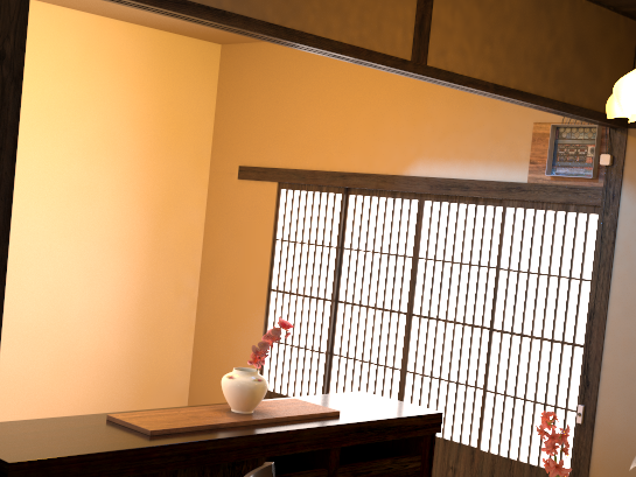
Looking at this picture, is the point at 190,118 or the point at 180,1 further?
the point at 190,118

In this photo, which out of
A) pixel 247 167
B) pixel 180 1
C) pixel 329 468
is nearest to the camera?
pixel 180 1

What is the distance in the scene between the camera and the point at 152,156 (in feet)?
25.8

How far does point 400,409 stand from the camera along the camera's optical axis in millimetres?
4611

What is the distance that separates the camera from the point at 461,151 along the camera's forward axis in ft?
21.7

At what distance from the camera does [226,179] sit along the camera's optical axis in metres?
8.15

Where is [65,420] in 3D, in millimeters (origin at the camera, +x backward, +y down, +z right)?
(-3713, 661, -916)

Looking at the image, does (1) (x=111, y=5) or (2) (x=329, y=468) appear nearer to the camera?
(2) (x=329, y=468)

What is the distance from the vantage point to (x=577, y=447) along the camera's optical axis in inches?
235

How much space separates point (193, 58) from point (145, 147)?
83cm

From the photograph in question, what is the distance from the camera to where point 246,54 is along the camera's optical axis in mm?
8058

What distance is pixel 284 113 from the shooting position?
25.4 ft

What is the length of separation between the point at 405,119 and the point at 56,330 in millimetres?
2902

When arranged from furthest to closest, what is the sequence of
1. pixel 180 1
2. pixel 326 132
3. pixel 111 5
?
pixel 326 132 > pixel 111 5 > pixel 180 1

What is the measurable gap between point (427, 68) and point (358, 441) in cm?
162

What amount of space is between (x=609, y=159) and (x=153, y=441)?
341 centimetres

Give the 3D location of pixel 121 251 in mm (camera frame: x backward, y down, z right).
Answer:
(-7746, 97, -1479)

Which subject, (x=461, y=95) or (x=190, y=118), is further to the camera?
(x=190, y=118)

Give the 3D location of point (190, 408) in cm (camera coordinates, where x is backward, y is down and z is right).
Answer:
(-405, 67, -50)

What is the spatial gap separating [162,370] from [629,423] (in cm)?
378

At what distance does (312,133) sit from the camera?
753 centimetres

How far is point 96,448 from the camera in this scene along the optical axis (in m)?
3.36

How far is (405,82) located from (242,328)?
232 cm
